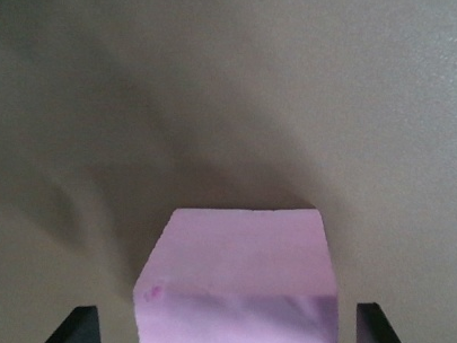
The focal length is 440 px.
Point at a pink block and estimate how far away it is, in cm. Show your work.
Location: (236, 296)
Endpoints: (135, 314), (336, 314)
Size in the image = 336 - 135 = 201 px
Actual size ≈ 6.2 cm
Depth = focal length · actual size / size in the image = 440 · 6.2 / 201 = 13.6 cm
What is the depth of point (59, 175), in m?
0.193
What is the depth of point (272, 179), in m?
0.183
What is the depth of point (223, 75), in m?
0.173
